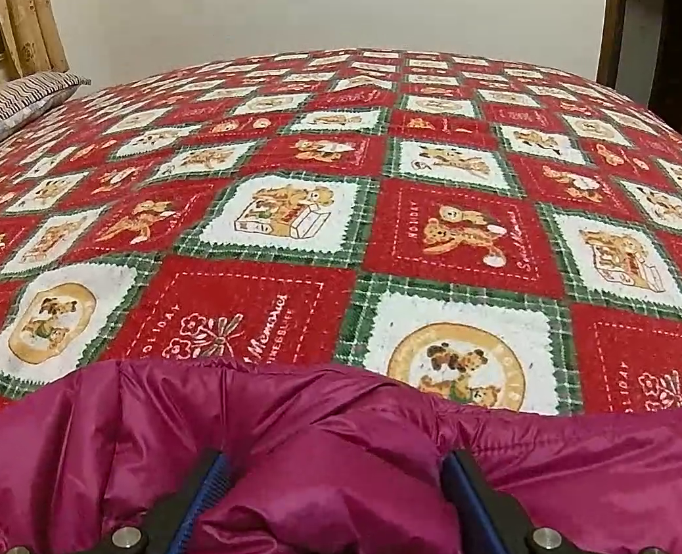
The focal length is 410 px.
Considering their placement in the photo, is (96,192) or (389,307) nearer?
(389,307)

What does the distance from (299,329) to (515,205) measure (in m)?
0.159

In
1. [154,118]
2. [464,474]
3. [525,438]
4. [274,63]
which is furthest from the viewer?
[274,63]

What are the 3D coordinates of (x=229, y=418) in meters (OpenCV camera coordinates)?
(-0.031, 0.038, 0.102)

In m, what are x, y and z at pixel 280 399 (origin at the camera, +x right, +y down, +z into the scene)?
(-0.016, 0.033, 0.105)

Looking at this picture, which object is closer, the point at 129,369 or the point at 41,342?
the point at 129,369

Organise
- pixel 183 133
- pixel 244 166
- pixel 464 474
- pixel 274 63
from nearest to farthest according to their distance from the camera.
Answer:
pixel 464 474 < pixel 244 166 < pixel 183 133 < pixel 274 63

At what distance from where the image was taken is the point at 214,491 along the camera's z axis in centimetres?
8.1

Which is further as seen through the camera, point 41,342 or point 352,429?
point 41,342

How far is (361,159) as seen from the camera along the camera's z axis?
10.94 inches

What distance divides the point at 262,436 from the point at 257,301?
7.5cm

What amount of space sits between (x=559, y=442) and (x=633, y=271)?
13.5 centimetres

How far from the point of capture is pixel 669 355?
138 mm

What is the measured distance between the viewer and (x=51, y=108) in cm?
95.9

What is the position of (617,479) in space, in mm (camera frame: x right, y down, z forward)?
(89, 59, 94)

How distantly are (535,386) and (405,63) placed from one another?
738 mm

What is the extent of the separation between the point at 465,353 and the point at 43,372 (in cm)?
18.0

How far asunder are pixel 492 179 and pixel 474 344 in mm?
154

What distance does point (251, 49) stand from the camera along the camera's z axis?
5.256 feet

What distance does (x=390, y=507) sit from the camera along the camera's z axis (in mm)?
73

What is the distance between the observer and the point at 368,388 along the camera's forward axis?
4.22 inches

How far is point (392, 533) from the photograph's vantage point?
0.225 ft

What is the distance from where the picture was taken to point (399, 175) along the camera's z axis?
25.5cm
